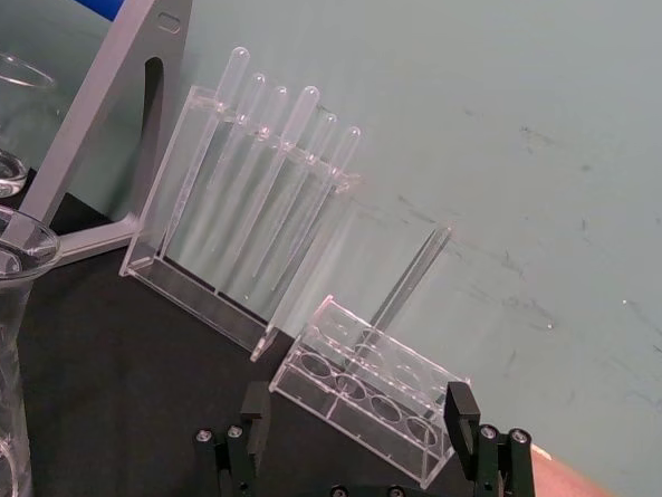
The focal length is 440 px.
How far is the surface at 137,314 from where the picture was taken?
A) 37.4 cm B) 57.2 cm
A
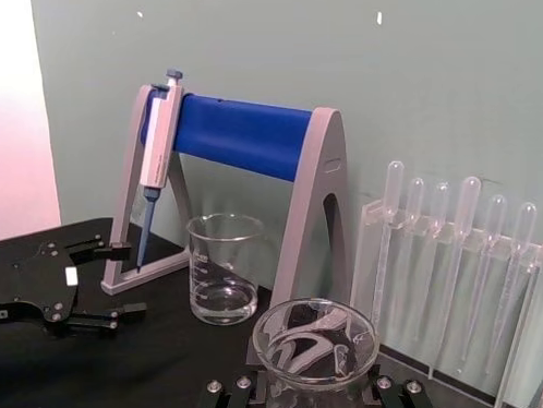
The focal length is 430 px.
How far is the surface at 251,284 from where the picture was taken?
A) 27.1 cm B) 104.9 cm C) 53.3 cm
C
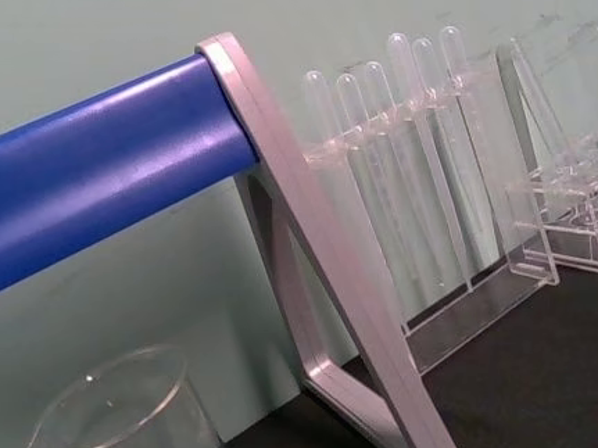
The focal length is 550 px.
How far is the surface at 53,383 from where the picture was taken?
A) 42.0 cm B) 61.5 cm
A
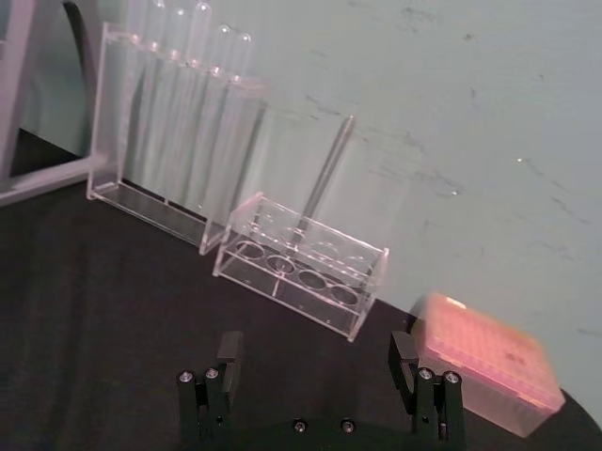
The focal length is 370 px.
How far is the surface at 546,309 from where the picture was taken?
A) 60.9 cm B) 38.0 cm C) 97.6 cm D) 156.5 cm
B
